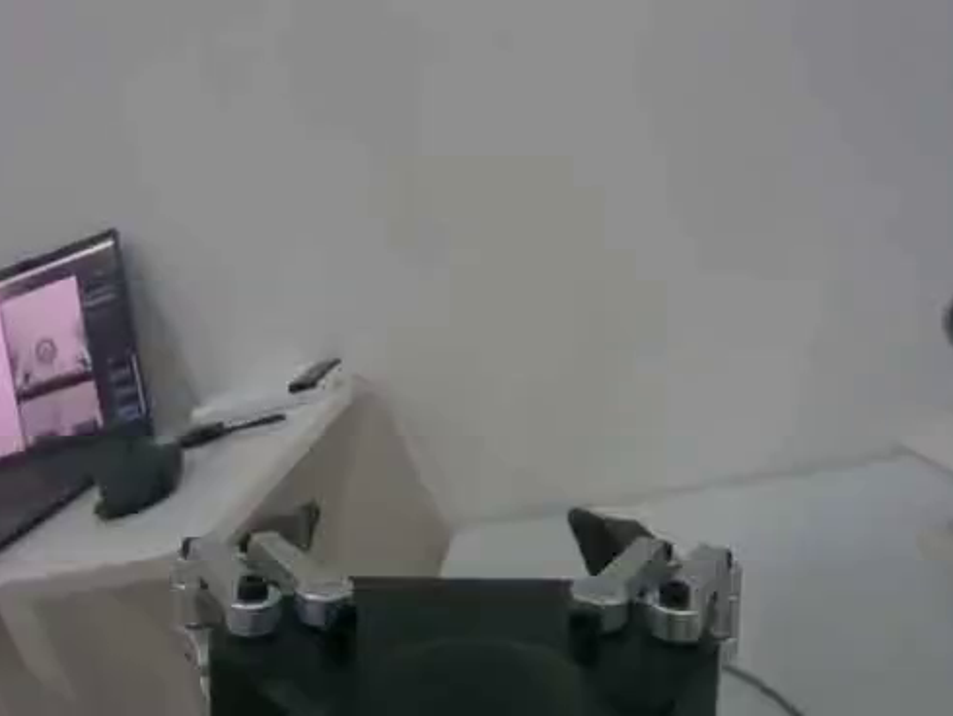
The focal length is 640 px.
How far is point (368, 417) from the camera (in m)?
0.754
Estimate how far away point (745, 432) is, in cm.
64.3
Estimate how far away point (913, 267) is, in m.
0.568
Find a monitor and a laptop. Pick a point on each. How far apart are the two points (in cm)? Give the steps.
Monitor: pixel (22, 339), depth ~ 81.1 cm
Laptop: pixel (32, 386), depth ~ 80.5 cm
Difference across the image ~ 6.1 cm
Depth difference = 81.1 - 80.5 = 0.6 cm
Total distance = sqrt(difference across the image**2 + depth difference**2) = sqrt(6.1**2 + 0.6**2) = 6.1 cm
